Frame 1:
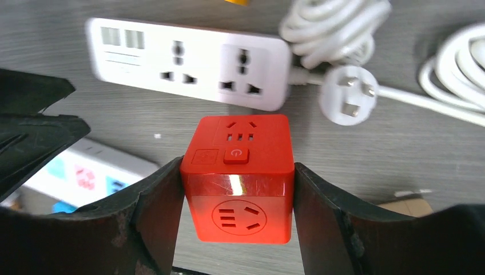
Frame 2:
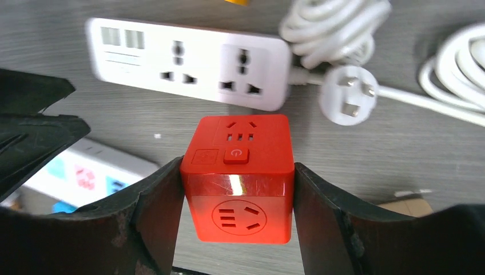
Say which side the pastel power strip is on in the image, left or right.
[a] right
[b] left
[b]
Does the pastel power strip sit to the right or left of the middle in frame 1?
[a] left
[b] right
[a]
